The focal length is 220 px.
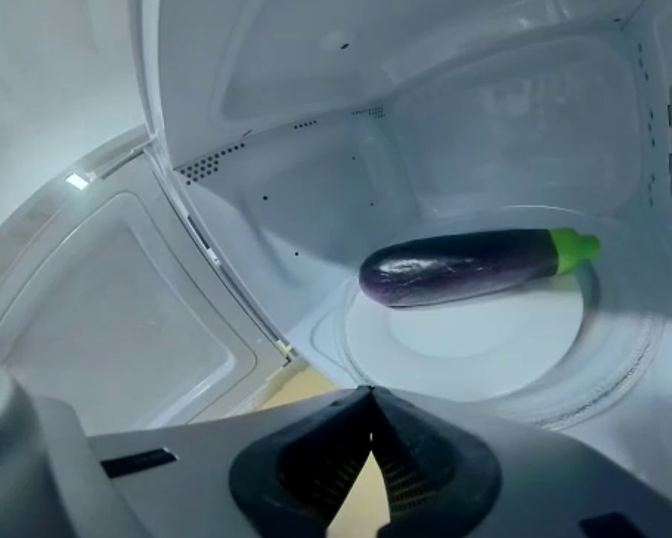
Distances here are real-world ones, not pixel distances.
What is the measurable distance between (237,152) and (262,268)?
3.94 inches

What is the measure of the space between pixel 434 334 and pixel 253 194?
0.603 ft

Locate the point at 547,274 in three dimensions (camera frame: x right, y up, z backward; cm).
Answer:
(12.9, -0.2, -10.1)

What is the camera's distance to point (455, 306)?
0.438ft

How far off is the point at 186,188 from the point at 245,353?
155 mm

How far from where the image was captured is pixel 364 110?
0.233 m

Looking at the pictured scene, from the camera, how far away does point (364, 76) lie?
178 millimetres

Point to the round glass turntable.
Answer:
(488,340)

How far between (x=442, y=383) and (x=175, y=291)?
0.213 m

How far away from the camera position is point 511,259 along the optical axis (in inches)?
4.15

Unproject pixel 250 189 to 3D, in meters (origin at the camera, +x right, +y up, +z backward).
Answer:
(-0.076, 0.068, -0.188)

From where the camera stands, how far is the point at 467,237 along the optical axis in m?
0.121

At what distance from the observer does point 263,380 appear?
0.217 metres

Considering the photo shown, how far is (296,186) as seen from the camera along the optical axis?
0.215 metres

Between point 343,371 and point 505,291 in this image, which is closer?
point 505,291

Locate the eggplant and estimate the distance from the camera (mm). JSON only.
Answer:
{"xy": [471, 265], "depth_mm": 115}

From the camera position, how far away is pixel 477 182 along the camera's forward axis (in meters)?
0.222

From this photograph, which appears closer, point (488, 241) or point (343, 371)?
point (488, 241)

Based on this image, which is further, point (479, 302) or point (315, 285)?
point (315, 285)
